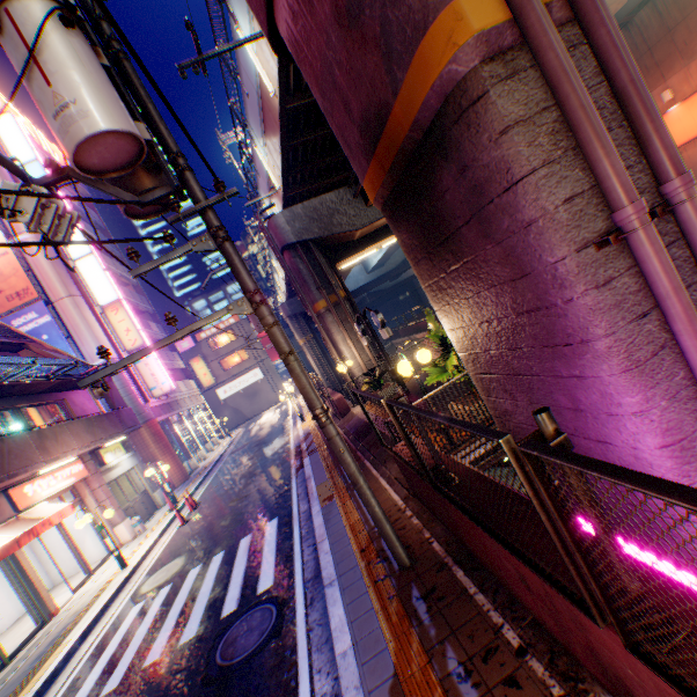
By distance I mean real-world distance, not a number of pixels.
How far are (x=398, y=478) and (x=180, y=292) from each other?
7680 centimetres

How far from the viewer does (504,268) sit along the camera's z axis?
3.94 meters

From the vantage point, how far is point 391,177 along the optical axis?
5049 millimetres

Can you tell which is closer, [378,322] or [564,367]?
[564,367]

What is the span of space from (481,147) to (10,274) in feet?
90.4

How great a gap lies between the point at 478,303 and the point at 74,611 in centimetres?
1380

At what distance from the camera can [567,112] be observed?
3.00 metres

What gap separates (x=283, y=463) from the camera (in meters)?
15.3

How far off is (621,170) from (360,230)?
14.6 meters

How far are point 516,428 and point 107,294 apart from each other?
27125 millimetres

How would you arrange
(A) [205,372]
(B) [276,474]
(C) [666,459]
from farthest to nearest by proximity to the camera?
(A) [205,372], (B) [276,474], (C) [666,459]

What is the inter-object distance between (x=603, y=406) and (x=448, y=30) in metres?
3.69

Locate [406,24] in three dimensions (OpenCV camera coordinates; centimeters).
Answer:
(53, -293, 343)

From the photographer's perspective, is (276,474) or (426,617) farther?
(276,474)

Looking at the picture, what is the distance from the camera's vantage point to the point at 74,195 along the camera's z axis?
35803 mm

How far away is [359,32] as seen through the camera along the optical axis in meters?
4.08

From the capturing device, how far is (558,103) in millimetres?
3034

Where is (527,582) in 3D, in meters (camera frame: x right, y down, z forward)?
(1.46, 1.92, 2.98)

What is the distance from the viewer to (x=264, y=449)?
20.7 metres

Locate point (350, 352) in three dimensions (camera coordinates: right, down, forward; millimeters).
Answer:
(78, 212, 17093)

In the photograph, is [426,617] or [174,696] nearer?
[426,617]

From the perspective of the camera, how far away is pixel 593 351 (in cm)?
345

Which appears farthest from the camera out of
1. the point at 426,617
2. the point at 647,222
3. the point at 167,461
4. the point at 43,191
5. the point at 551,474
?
the point at 167,461
